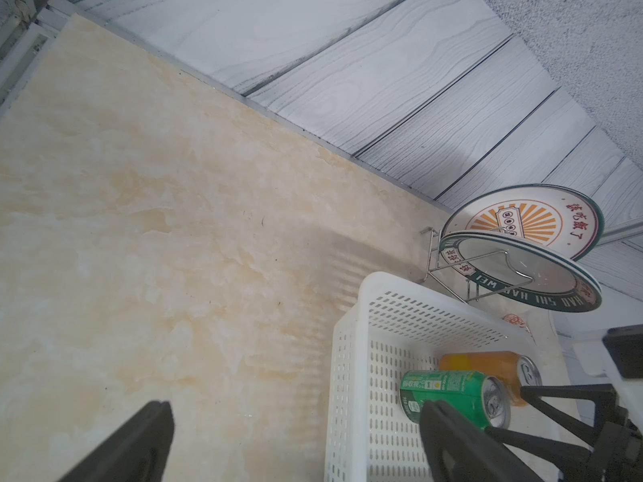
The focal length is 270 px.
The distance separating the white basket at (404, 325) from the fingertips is 33 cm.
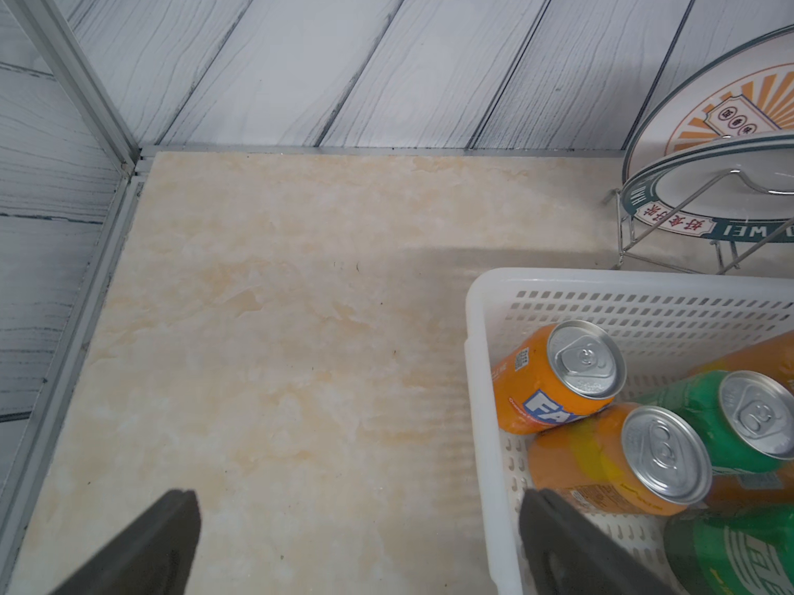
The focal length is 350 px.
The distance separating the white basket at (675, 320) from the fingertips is 37 cm.
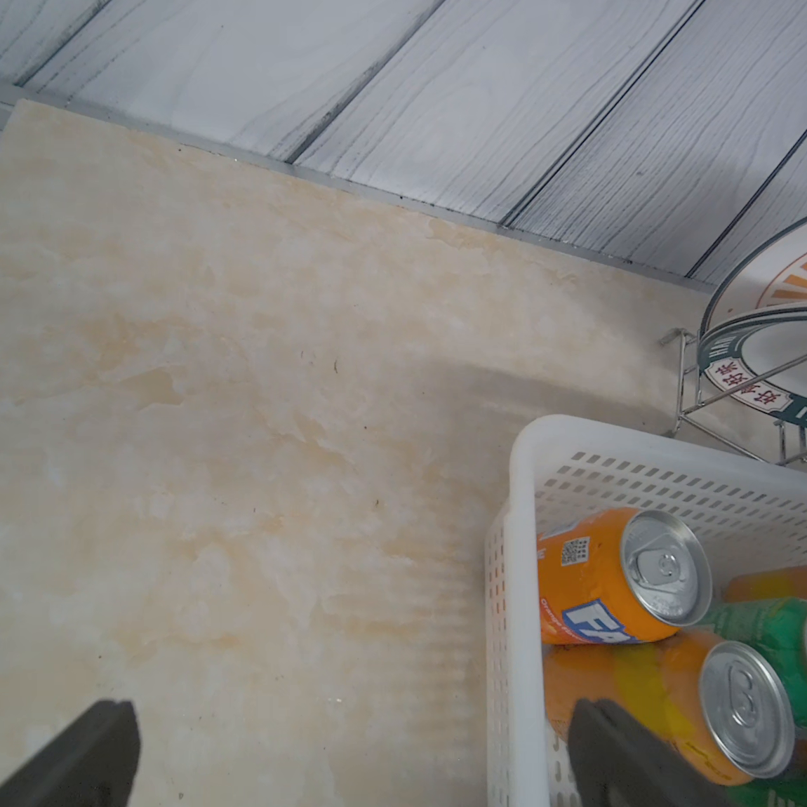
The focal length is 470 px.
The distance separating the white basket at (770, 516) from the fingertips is 37 cm.
